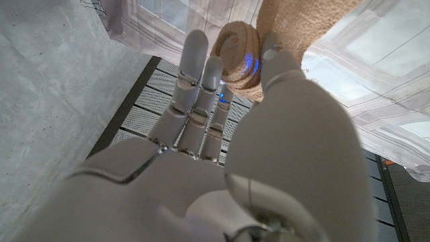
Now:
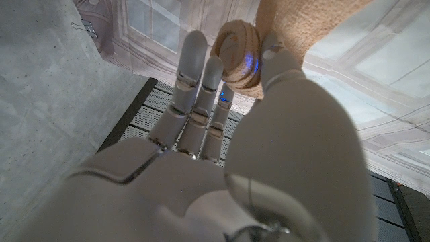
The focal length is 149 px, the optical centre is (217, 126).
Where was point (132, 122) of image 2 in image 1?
[136, 102]
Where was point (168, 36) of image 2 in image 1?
[177, 16]
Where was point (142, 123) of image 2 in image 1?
[147, 104]
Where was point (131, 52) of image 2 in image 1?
[140, 31]
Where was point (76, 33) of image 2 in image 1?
[82, 11]
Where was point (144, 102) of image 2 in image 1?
[147, 83]
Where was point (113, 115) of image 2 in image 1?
[118, 95]
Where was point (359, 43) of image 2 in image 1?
[349, 25]
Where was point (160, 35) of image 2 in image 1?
[170, 15]
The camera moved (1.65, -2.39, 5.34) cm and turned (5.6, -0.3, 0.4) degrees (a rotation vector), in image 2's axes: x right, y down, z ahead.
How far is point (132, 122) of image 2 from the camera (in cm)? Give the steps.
Same point in image 1: (136, 102)
Lens distortion: small
With the camera's turn undone = (136, 102) rotated by (-5.6, 0.3, -0.4) degrees = (138, 117)
Shift in x = 138 - 132 = 6 px, too small to triangulate
Estimated depth: about 115.9 cm
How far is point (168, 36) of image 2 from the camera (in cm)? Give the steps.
Same point in image 1: (177, 16)
Lens distortion: small, but non-square pixels can throw off triangulation
Estimated depth: about 39.4 cm
